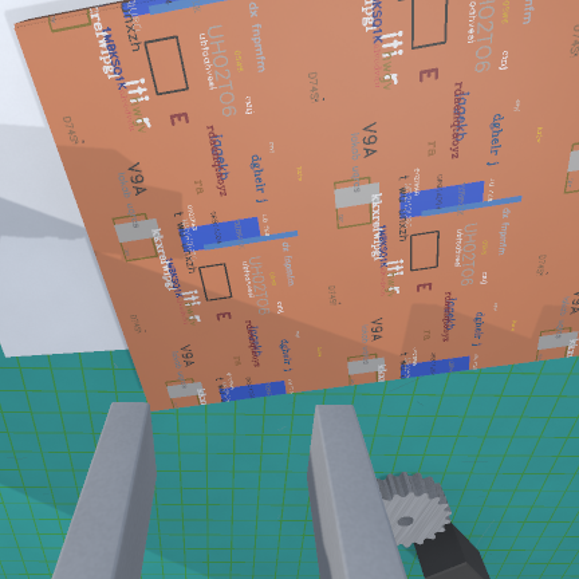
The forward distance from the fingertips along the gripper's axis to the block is 0.08 meters.
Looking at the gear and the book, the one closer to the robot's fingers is the book.
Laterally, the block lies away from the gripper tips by 0.12 meters right.
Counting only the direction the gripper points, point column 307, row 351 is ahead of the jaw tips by 0.09 meters.
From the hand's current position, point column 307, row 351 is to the right.
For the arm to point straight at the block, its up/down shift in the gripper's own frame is 0.19 meters down.
